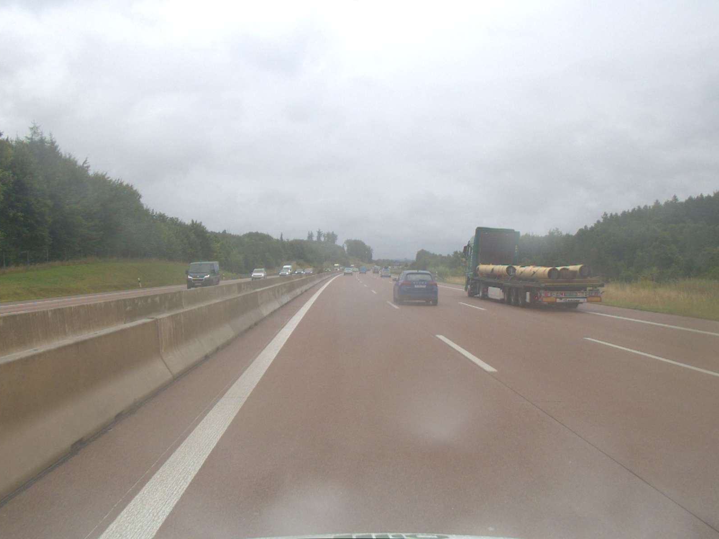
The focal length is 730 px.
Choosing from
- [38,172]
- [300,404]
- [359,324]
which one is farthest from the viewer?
[38,172]

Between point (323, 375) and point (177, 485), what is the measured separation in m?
5.43

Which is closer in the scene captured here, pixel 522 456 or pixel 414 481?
pixel 414 481

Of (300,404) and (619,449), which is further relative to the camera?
(300,404)

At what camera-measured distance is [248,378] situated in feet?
32.9

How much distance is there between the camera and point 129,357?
313 inches

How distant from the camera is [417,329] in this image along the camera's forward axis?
1890 cm

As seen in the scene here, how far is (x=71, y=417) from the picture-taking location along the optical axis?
6050mm

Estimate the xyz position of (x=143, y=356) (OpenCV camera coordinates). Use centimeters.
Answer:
(-257, 99, 860)

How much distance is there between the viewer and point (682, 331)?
62.8 feet

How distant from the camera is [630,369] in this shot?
38.3 feet

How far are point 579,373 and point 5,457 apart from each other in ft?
28.0

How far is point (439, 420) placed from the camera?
24.9 feet

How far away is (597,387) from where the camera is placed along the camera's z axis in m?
9.73

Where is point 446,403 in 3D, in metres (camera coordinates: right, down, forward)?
(1.00, 1.48, 8.44)

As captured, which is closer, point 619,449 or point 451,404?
point 619,449

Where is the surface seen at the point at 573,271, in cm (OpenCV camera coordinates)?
(813, 9, 2771)

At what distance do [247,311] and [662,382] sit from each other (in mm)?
10754

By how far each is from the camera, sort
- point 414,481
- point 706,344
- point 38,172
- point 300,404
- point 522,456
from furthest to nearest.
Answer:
point 38,172
point 706,344
point 300,404
point 522,456
point 414,481

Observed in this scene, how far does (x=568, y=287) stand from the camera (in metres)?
27.3

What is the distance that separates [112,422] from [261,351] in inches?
261

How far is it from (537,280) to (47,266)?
6158 centimetres

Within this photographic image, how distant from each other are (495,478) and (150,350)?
5066 mm
